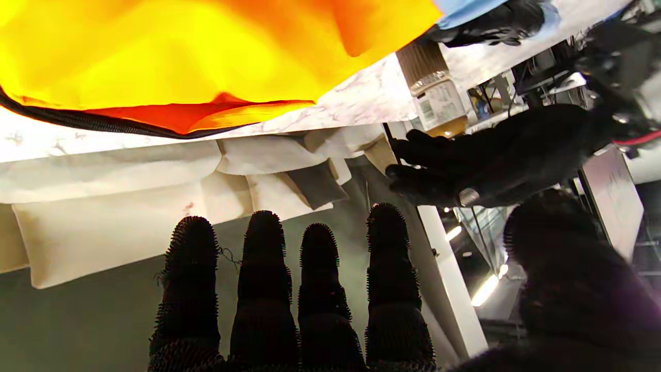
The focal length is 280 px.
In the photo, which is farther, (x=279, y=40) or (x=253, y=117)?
(x=253, y=117)

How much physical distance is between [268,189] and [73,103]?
0.599 m

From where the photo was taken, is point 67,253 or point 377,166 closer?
point 67,253

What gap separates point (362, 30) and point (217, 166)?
23.45 inches

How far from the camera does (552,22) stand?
40.9 cm

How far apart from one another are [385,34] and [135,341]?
598 millimetres

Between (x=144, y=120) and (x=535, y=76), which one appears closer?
(x=144, y=120)

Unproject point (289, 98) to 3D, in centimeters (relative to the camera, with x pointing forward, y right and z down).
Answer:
(25.3, -3.1, -8.0)

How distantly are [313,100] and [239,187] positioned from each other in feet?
1.740

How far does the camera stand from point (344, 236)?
0.940m

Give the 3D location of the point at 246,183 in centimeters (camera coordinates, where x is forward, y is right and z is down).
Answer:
(75.3, -20.9, -1.5)

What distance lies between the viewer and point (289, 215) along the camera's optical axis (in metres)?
0.821

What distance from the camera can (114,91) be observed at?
0.675 ft

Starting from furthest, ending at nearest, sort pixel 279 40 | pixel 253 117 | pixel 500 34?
pixel 500 34 → pixel 253 117 → pixel 279 40

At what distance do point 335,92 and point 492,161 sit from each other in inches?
11.48

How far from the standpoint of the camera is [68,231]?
48.7cm

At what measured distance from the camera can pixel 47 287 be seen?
1.451 ft

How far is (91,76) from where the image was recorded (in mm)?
188

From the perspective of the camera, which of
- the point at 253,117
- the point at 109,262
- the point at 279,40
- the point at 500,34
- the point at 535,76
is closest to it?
the point at 279,40

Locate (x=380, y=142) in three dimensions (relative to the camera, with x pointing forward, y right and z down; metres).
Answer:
(1.355, 0.268, -0.220)

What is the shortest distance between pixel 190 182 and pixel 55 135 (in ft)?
1.162

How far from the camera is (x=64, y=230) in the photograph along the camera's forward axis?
0.484 m

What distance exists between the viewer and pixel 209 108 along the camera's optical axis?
26.6 cm
